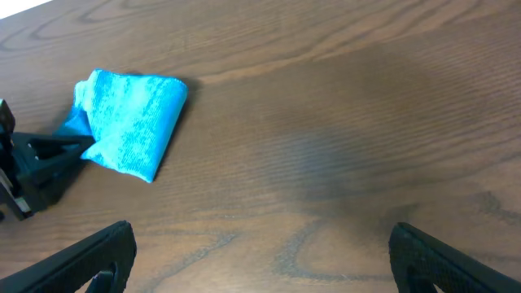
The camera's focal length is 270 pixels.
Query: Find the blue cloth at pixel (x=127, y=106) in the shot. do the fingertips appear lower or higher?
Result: Lower
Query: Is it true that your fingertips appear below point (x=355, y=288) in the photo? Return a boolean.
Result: False
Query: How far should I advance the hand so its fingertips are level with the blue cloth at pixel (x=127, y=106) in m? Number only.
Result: 0.232
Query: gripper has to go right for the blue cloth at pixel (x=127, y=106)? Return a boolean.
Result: False
